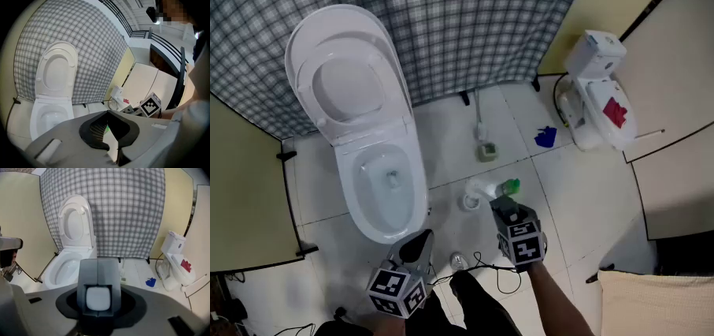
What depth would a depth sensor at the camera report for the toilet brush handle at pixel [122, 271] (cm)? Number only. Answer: 79.7
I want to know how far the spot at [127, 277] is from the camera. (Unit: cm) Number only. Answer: 79.0
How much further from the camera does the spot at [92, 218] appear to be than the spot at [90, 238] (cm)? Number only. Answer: 13.6
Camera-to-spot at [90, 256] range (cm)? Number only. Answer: 56.2
